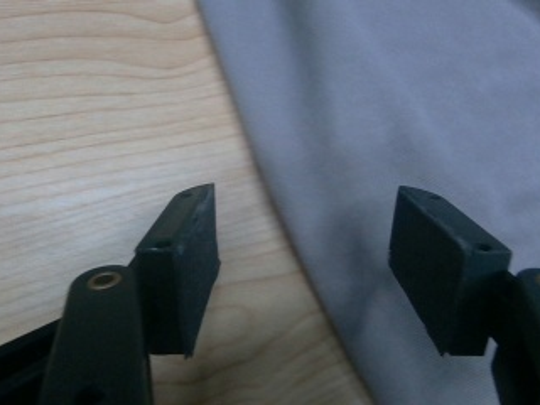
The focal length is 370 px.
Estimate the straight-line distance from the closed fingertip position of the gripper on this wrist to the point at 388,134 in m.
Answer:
0.044

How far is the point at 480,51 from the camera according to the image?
16.6 centimetres

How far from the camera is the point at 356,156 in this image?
0.378 ft

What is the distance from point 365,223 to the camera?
102 millimetres

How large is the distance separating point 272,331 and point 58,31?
0.136 metres

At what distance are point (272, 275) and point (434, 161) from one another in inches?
2.60

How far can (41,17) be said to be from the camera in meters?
0.142

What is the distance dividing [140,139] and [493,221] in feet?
0.393

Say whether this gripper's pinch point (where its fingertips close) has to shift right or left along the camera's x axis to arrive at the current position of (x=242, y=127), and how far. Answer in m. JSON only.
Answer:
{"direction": "left", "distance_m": 0.020}

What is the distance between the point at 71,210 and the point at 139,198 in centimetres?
2.0

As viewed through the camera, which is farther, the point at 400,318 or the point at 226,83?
the point at 226,83

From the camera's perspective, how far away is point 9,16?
0.140 meters

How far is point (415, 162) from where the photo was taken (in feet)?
0.392

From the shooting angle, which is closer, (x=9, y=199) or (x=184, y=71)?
(x=9, y=199)

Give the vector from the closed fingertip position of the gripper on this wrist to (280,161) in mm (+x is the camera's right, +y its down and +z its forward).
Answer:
(-6, -22, 13)

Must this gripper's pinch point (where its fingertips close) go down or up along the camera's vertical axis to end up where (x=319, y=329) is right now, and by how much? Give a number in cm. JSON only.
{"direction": "down", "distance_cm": 2.9}

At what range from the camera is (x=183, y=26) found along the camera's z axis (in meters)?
0.150

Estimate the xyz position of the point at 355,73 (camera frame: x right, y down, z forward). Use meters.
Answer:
(0.032, -0.048, 0.135)

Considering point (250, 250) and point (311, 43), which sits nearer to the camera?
point (250, 250)

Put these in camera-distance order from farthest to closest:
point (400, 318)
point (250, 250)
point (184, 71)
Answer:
point (184, 71)
point (250, 250)
point (400, 318)

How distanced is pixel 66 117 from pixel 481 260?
0.423ft

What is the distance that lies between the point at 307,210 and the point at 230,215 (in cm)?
2.6

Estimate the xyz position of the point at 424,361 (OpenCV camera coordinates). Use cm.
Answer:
(3.8, 3.9, 9.0)

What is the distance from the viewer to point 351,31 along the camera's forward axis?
148mm

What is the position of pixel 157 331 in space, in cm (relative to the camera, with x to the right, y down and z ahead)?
(-2.1, 2.4, 6.9)

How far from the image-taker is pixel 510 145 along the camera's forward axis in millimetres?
144

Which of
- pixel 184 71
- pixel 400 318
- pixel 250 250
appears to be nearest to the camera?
pixel 400 318
